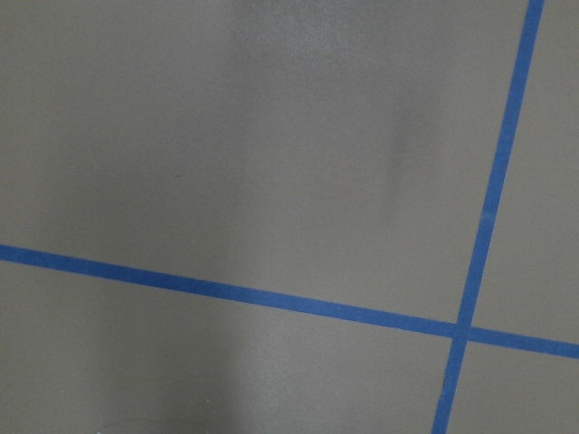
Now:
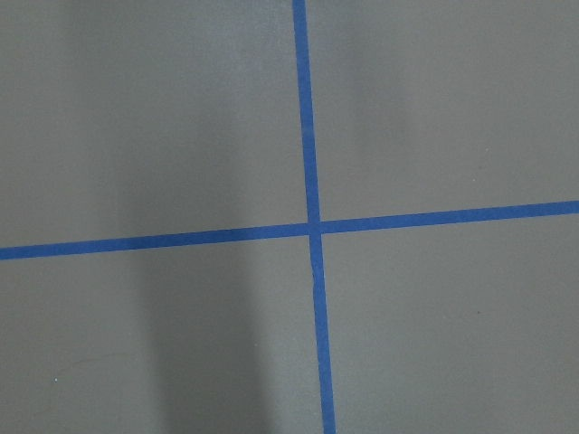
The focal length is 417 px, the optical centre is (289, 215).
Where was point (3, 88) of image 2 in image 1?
[127, 54]
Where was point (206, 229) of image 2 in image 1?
[334, 299]
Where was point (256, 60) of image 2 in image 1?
[454, 116]
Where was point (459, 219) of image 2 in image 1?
out of view
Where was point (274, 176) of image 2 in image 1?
[432, 260]
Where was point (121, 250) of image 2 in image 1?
[224, 297]
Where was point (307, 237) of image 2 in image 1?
[450, 339]
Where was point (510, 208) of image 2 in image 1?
out of view
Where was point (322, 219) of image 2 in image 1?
[472, 323]
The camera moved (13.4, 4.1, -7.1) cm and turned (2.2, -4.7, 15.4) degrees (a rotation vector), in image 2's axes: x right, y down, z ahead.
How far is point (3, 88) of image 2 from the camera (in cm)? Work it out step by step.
Match in image 1: (127, 54)
Lens distortion: small
Corrected for the turn = (127, 54) rotated by (-2.2, 4.7, -15.4) degrees = (134, 119)
Parallax in x = 134 - 3 = 131 px
Pixels from centre = 134 - 289 = -155 px
Depth = (focal length * move right - pixels from centre * move ahead) / parallax = (417 * 13.4 - (-155) * (-7.1)) / 131 = (5587.8 - 1100.5) / 131 = 4487.3 / 131 = 34.3 cm
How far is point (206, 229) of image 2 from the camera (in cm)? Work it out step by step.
Match in image 1: (334, 299)
Lens distortion: small
Corrected for the turn = (334, 299) rotated by (-2.2, 4.7, -15.4) degrees = (393, 297)
Parallax in x = 393 - 206 = 187 px
Pixels from centre = 393 - 289 = 104 px
Depth = (focal length * move right - pixels from centre * move ahead) / parallax = (417 * 13.4 - 104 * (-7.1)) / 187 = (5587.8 - (-738.4)) / 187 = 6326.2 / 187 = 33.8 cm
